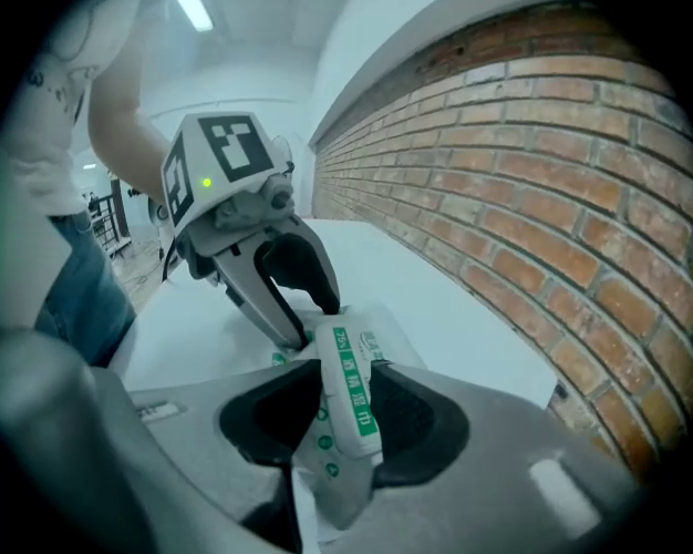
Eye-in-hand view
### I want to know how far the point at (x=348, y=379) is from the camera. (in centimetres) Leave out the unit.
11.2

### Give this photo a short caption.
Two grippers handling a soft package

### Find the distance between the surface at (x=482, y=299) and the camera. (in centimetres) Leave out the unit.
29.3

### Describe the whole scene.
A gripper in the foreground holds a white and green package over a white table, while a second gripper with black-and-white square markers reaches toward it. A person in a light top and jeans stands on the left, and a brick wall runs along the right.

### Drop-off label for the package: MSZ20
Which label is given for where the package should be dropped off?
The package should be dropped off at MSZ20.

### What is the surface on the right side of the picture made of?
Reddish-brown bricks

